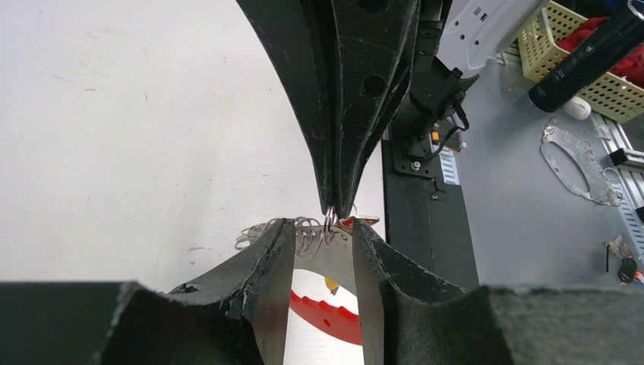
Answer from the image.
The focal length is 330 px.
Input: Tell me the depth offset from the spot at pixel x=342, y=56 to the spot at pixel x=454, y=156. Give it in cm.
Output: 44.6 cm
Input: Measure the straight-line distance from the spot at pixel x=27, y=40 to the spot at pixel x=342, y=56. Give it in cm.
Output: 55.6 cm
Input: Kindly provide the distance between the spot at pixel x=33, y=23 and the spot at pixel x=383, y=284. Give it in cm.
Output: 62.9 cm
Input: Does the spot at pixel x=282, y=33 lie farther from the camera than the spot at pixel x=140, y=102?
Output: no
